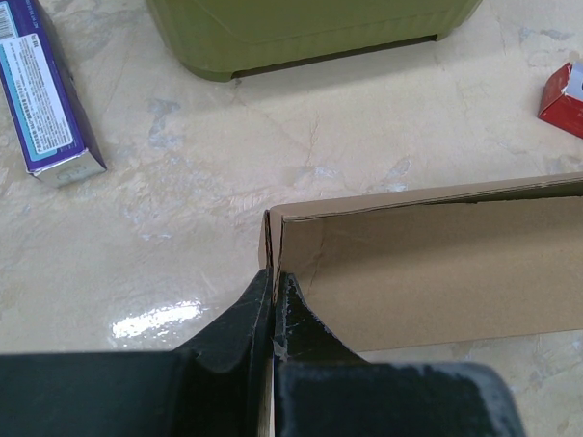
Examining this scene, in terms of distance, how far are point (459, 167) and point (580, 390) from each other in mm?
226

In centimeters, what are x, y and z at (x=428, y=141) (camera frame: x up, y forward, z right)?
(7.9, 38.2, 14.0)

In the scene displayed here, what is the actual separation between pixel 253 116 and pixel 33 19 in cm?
21.6

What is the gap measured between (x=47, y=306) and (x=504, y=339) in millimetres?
394

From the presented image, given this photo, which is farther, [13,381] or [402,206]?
[402,206]

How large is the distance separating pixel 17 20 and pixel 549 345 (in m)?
0.563

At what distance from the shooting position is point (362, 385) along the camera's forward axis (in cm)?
3.1

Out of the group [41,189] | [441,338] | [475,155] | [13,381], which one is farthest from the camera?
[475,155]

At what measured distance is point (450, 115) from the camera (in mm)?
393

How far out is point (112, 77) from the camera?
1.241 ft

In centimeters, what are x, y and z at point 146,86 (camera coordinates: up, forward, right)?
(13.3, 37.8, -14.5)

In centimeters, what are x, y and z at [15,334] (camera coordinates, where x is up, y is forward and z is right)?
(-9.4, 30.3, -22.2)

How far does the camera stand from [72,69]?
14.87 inches

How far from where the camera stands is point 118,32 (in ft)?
1.295

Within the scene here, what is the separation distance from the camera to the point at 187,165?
0.356m

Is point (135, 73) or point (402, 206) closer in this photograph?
point (402, 206)

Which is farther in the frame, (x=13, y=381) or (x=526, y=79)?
(x=526, y=79)

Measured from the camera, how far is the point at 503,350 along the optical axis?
0.327 m

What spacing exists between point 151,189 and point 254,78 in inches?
6.10

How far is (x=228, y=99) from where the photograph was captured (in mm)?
380

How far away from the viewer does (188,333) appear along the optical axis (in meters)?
0.313

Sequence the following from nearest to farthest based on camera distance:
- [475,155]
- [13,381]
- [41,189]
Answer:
1. [13,381]
2. [41,189]
3. [475,155]

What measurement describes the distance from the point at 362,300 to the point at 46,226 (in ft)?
0.985
